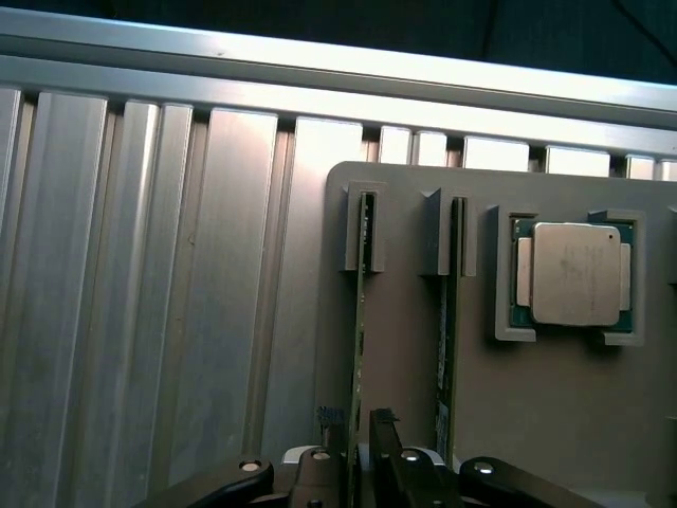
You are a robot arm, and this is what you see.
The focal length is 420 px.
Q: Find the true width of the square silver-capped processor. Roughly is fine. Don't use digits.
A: thirty-seven millimetres
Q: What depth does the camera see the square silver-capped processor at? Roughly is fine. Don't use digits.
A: one hundred seventy-three millimetres
